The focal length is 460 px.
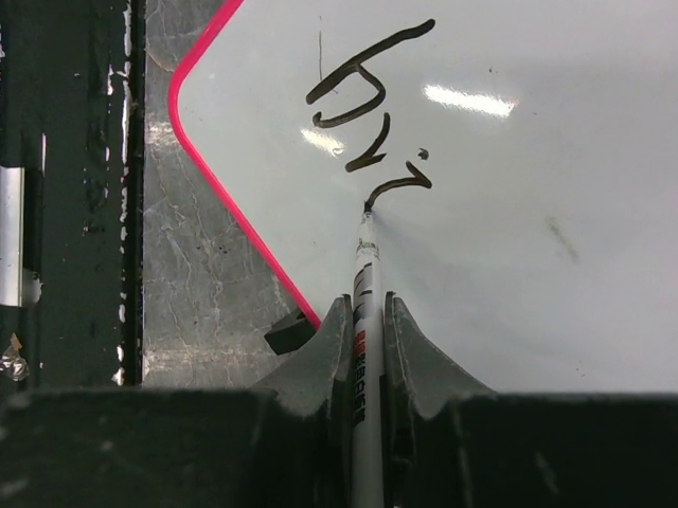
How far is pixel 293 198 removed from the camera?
0.20 meters

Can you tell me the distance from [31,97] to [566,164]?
254mm

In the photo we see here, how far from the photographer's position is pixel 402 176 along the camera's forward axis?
0.18 m

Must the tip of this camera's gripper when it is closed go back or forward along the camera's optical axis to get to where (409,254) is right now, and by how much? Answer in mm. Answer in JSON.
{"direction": "forward", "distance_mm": 41}

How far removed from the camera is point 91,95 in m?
0.24

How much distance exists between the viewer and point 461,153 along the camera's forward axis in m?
0.17

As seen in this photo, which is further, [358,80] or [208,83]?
[208,83]

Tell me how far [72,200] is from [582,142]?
0.24 meters

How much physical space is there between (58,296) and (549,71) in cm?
24.6

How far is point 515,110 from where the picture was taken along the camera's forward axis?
151 mm

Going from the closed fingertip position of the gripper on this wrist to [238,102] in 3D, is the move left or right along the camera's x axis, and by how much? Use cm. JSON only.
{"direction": "left", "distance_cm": 5.3}

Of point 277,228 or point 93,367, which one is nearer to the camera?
point 277,228

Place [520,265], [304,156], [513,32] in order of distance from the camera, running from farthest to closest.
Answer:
1. [304,156]
2. [520,265]
3. [513,32]

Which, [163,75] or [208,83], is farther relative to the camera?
[163,75]

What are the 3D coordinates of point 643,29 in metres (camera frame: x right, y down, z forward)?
(0.090, -0.067, 0.127)

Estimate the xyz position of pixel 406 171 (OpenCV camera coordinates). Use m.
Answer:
(0.026, -0.032, 0.177)

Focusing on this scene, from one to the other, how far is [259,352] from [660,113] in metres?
0.21

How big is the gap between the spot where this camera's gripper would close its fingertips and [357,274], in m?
0.01

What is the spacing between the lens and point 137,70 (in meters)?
0.25

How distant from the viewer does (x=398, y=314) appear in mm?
118

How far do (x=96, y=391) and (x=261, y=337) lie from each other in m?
0.22

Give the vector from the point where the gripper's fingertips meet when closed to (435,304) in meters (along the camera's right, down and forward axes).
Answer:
(0.030, 0.004, 0.043)

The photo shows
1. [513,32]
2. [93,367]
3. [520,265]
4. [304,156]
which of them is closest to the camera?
[513,32]

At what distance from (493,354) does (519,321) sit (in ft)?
0.07

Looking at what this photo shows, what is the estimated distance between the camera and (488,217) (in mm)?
169

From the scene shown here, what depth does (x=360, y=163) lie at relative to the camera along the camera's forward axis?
7.27 inches

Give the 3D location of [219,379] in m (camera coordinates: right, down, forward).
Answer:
(-0.063, 0.067, 0.249)
